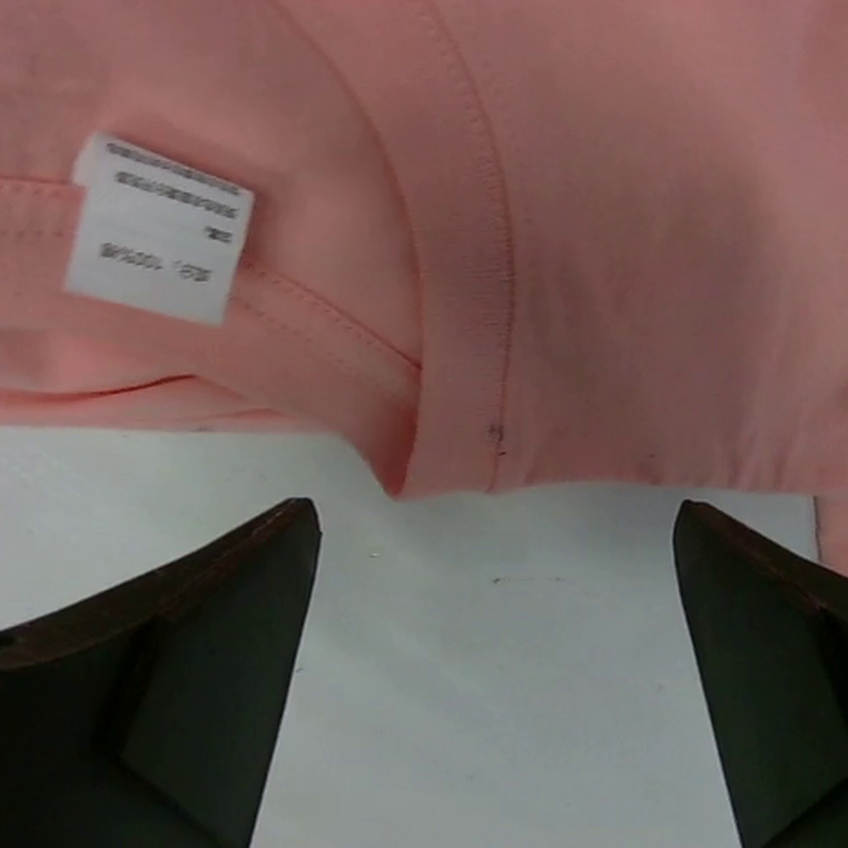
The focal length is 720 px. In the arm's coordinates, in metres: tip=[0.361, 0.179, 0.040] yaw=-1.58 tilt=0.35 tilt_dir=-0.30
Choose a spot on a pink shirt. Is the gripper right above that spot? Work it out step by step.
Pink shirt: pixel (687, 233)
Spot straight below the gripper: (485, 464)
Offset right in the image: about 0.044 m
Offset up in the image: about 0.050 m
Image right, in the arm's axes = (cos(yaw), sin(yaw)) = (cos(-1.58), sin(-1.58)) = (-0.009, -1.000)
Image up, in the arm's axes = (-sin(yaw), cos(yaw)) = (1.000, -0.009)
Move = offset right * image right + offset up * image up = 0.044 * (-0.009, -1.000) + 0.050 * (1.000, -0.009) = (0.050, -0.044) m
New position = tip + move = (0.361, 0.179) + (0.050, -0.044) = (0.411, 0.135) m
Length of the move = sqrt(0.050^2 + (-0.044)^2) = 0.067 m
Lined up (within 0.02 m)? 0.067 >= 0.02, so no
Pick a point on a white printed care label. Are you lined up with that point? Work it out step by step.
White printed care label: pixel (162, 229)
Spot straight below the gripper: (485, 464)
Offset right in the image: about -0.053 m
Offset up in the image: about 0.061 m
Image right, in the arm's axes = (cos(yaw), sin(yaw)) = (cos(-1.58), sin(-1.58)) = (-0.009, -1.000)
Image up, in the arm's axes = (-sin(yaw), cos(yaw)) = (1.000, -0.009)
Move = offset right * image right + offset up * image up = -0.053 * (-0.009, -1.000) + 0.061 * (1.000, -0.009) = (0.061, 0.052) m
New position = tip + move = (0.361, 0.179) + (0.061, 0.052) = (0.422, 0.231) m
Length of the move = sqrt(0.061^2 + 0.052^2) = 0.080 m
Lined up (within 0.02 m)? 0.080 >= 0.02, so no
